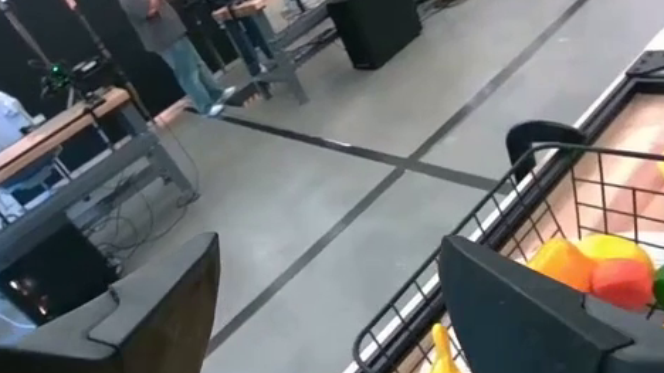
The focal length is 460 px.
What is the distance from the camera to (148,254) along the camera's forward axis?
2760 millimetres

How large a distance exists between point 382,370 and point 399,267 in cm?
136.2

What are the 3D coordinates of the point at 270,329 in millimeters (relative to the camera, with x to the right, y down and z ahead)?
(-250, 571, 1830)

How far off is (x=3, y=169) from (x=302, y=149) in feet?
5.693

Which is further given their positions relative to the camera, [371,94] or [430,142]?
[371,94]

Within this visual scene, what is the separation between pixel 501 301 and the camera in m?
0.084

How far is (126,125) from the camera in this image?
9.686 feet

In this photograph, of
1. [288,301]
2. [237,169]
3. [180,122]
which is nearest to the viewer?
[288,301]

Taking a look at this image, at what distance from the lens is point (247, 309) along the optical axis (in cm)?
198.0

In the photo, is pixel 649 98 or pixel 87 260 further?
pixel 87 260

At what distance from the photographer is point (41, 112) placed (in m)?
3.635

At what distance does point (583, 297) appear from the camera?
78 mm

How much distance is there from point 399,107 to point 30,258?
2304 millimetres

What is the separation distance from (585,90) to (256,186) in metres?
1.833

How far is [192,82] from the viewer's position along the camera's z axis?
395.8cm

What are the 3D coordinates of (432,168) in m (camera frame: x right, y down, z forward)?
(0.469, -0.089, 2.224)

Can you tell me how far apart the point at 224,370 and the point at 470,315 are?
73.02 inches

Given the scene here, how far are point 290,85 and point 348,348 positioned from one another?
246.8cm

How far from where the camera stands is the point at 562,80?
2339 millimetres

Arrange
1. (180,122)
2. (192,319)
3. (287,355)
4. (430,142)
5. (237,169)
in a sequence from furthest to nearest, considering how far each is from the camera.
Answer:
(180,122)
(237,169)
(430,142)
(287,355)
(192,319)

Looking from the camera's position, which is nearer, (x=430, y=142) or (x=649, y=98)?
(x=649, y=98)

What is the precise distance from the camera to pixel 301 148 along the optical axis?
118.37 inches

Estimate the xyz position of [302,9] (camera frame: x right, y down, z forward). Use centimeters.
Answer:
(-25.3, -151.0, 386.5)
